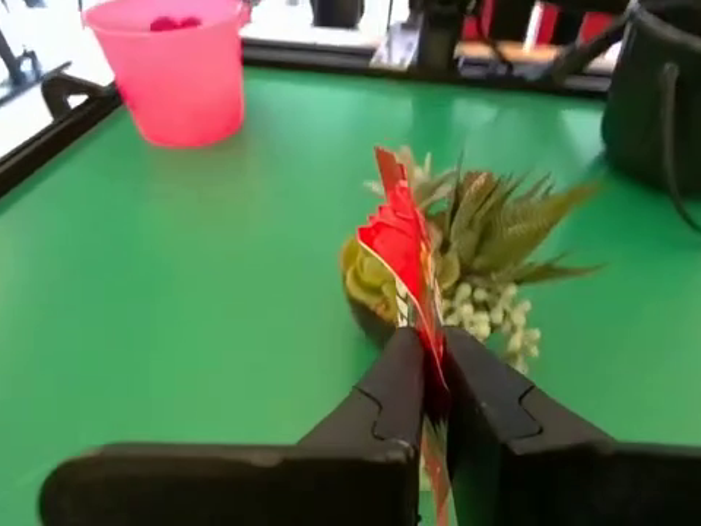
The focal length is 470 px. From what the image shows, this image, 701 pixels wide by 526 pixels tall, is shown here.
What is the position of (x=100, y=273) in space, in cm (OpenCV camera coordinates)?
(-18.7, 0.8, 35.8)

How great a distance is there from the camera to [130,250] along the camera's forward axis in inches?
14.85

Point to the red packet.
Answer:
(397, 241)

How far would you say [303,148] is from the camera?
488 mm

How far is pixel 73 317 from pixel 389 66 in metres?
0.46

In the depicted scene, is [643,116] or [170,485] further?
[643,116]

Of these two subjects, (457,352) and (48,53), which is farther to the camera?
(48,53)

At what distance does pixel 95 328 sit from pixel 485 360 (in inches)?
12.12

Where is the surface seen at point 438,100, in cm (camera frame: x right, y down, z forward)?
(10.6, -19.5, 56.5)

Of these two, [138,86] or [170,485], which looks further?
[138,86]

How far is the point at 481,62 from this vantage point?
608 mm

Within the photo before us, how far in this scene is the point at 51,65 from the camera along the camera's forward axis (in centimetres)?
272.3

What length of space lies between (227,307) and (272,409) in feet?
0.29

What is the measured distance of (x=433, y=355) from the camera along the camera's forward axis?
0.09m

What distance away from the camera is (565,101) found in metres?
0.56

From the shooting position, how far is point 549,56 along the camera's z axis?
2.063 ft

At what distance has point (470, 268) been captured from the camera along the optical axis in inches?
9.37

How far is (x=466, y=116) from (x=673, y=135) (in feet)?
0.71
